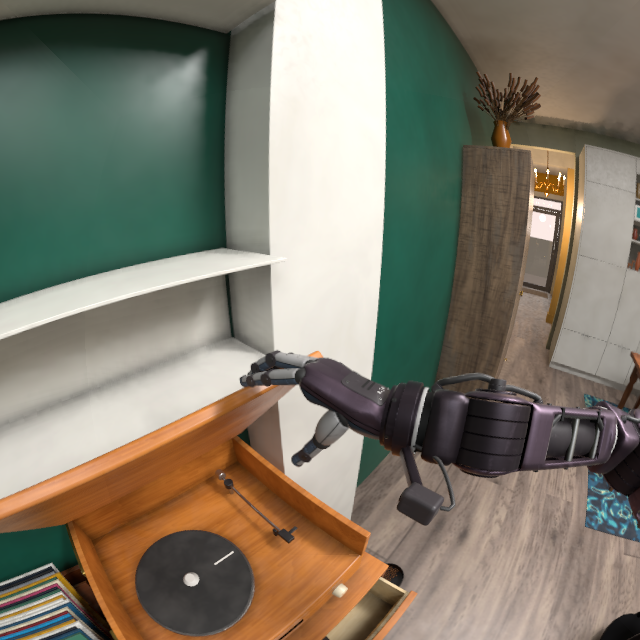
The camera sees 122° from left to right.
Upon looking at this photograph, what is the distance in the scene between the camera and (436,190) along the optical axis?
4.462 feet

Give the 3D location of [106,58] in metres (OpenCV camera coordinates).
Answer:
(-0.359, -0.440, 0.270)

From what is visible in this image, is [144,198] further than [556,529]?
No

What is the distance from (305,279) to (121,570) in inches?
29.44

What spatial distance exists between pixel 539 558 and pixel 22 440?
82.54 inches

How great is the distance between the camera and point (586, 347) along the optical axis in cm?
239.4

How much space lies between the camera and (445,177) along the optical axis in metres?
1.426

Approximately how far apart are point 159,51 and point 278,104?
0.875 ft

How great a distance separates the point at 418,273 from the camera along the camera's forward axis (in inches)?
55.12

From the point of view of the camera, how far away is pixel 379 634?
0.366 m

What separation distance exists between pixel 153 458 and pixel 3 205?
0.436 metres

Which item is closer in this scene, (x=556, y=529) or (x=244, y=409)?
(x=244, y=409)

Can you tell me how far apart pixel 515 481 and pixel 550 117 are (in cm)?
367.3

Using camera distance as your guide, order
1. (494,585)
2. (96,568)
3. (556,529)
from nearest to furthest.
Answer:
1. (96,568)
2. (494,585)
3. (556,529)

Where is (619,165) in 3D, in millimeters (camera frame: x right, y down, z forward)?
(3015, -1555, 1619)

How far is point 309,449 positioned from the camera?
10.35 inches

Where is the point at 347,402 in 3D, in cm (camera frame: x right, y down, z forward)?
(2.2, 6.6, 23.2)

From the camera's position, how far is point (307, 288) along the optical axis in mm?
603

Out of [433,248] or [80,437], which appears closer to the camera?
[80,437]

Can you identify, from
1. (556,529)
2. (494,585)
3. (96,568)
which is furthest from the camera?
(556,529)

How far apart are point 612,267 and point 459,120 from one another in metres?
2.324

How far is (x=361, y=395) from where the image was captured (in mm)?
234

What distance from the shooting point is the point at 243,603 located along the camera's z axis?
1.163 ft
